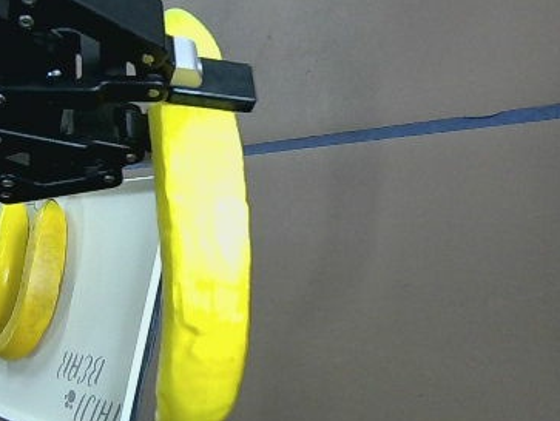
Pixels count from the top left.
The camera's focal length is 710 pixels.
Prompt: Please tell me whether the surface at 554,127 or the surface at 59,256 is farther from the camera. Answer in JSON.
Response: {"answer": "surface at 59,256"}

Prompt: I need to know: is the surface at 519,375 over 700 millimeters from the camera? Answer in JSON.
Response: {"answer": false}

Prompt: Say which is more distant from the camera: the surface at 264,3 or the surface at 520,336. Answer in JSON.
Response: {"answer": "surface at 264,3"}

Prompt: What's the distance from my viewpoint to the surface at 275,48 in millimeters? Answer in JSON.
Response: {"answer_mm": 649}

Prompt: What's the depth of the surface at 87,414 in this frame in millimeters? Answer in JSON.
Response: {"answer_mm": 679}

